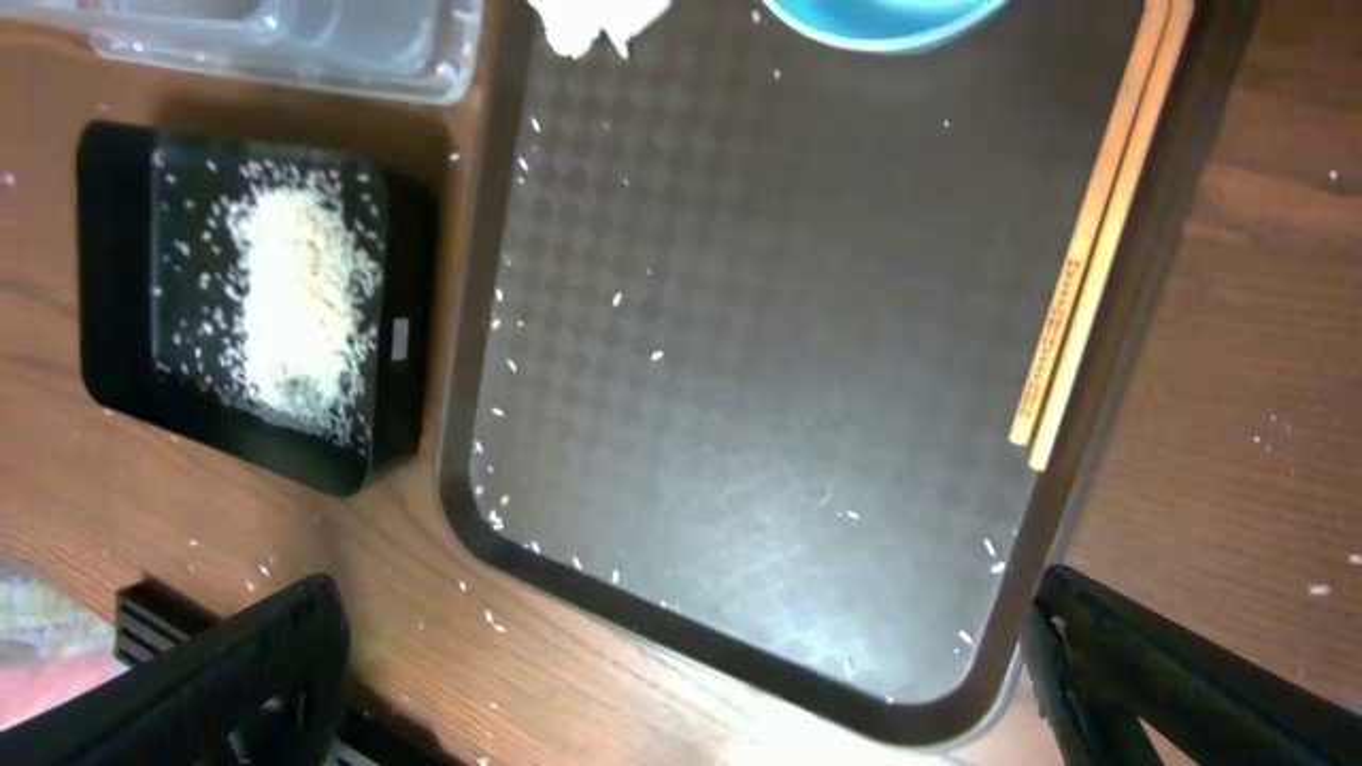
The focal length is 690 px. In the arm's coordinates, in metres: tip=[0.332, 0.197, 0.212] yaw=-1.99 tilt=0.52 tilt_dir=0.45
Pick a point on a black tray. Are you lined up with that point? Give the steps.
Black tray: at (811, 198)
Going straight down, the gripper lands at: (880, 414)
Error right in the image ≈ -0.032 m
Error up in the image ≈ 0.092 m
Image right, in the arm's axes = (cos(yaw), sin(yaw)) = (cos(-1.99), sin(-1.99)) = (-0.407, -0.913)
Image up, in the arm's axes = (-sin(yaw), cos(yaw)) = (0.913, -0.407)
Move = error right * image right + error up * image up = -0.032 * (-0.407, -0.913) + 0.092 * (0.913, -0.407) = (0.097, -0.008) m
Goal = tip + move = (0.332, 0.197) + (0.097, -0.008) = (0.429, 0.189) m
Distance to move = sqrt(0.097^2 + (-0.008)^2) = 0.097 m
Lined up (within 0.02 m)? 0.097 >= 0.02, so no
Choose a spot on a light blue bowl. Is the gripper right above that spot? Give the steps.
Light blue bowl: at (890, 35)
Going straight down, the gripper lands at: (880, 414)
Error right in the image ≈ 0.004 m
Error up in the image ≈ 0.142 m
Image right, in the arm's axes = (cos(yaw), sin(yaw)) = (cos(-1.99), sin(-1.99)) = (-0.407, -0.913)
Image up, in the arm's axes = (-sin(yaw), cos(yaw)) = (0.913, -0.407)
Move = error right * image right + error up * image up = 0.004 * (-0.407, -0.913) + 0.142 * (0.913, -0.407) = (0.128, -0.061) m
Goal = tip + move = (0.332, 0.197) + (0.128, -0.061) = (0.460, 0.136) m
Distance to move = sqrt(0.128^2 + (-0.061)^2) = 0.142 m
Lined up (within 0.02 m)? 0.142 >= 0.02, so no
